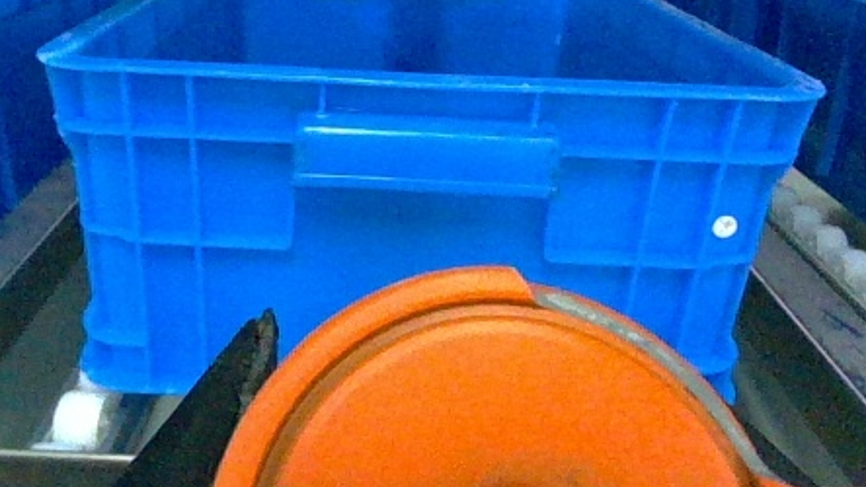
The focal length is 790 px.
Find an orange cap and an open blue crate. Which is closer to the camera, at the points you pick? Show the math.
Orange cap: at (500, 458), depth: about 6.3 cm
Open blue crate: at (430, 147), depth: about 30.4 cm
Compare the depths: 6.3 < 30.4
Closer to the camera: orange cap
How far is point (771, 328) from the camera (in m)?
0.44
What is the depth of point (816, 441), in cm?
37.6
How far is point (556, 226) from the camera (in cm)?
33.2
